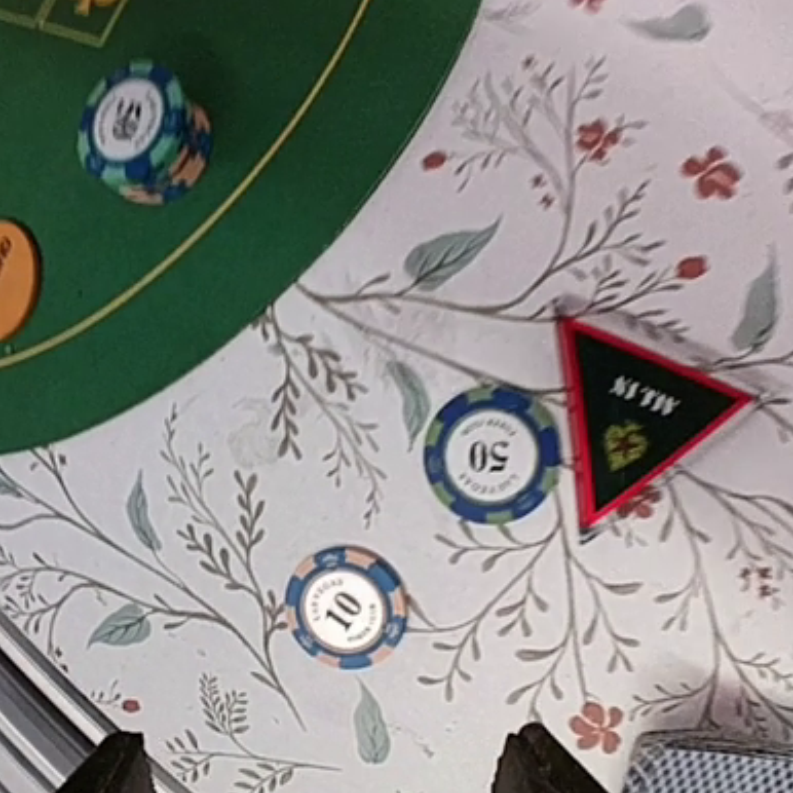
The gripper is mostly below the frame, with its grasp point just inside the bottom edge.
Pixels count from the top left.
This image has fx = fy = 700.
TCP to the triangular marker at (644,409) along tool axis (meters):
0.099
